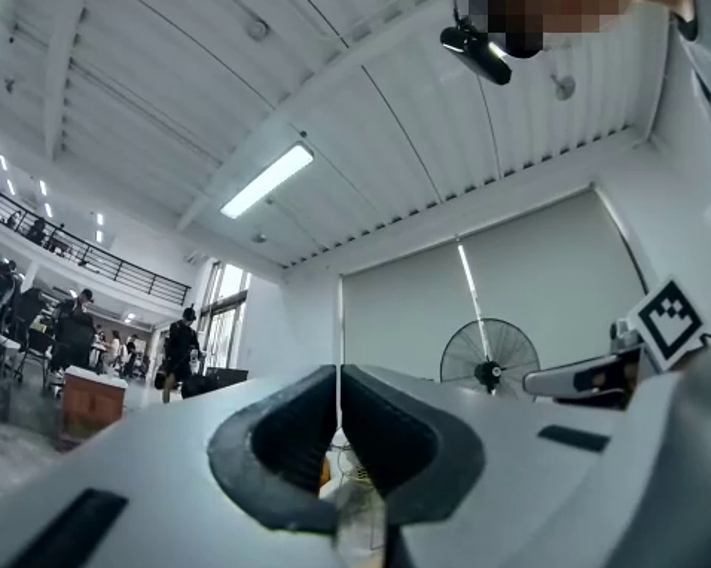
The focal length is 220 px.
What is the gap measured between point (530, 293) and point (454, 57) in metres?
2.259

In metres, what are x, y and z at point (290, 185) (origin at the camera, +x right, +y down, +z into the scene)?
(-0.670, -1.027, 2.109)

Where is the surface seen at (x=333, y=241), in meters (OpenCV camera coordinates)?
(-0.308, -0.610, 3.160)

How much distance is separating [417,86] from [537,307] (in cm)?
231.8

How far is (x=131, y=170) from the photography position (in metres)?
1.550

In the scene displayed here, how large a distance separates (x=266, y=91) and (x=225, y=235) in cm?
220.4

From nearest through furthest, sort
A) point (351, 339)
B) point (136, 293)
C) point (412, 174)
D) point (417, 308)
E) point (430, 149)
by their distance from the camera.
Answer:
point (430, 149)
point (412, 174)
point (417, 308)
point (351, 339)
point (136, 293)

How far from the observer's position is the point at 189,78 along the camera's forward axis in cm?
94.9

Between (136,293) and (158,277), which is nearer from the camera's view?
(136,293)

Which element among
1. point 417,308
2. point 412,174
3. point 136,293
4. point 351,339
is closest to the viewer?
point 412,174

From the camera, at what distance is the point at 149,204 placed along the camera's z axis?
2003 mm

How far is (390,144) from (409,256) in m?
1.539

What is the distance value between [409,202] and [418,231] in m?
0.372

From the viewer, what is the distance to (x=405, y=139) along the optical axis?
1697 millimetres

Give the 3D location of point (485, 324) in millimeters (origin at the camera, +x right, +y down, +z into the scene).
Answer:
(1001, 334, 1631)

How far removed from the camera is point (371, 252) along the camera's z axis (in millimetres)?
3017

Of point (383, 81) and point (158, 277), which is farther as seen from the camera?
point (158, 277)

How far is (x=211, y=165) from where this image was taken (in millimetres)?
1745

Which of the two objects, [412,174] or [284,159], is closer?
[284,159]

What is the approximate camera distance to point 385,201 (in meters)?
2.441

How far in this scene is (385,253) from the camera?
2.989m

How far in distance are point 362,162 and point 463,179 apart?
1.140m

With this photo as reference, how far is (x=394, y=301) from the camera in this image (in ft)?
9.577
